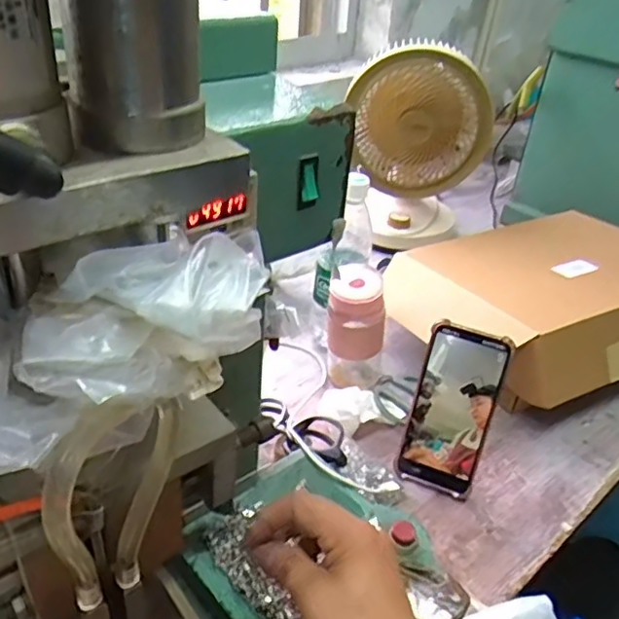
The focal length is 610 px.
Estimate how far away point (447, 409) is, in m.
0.604
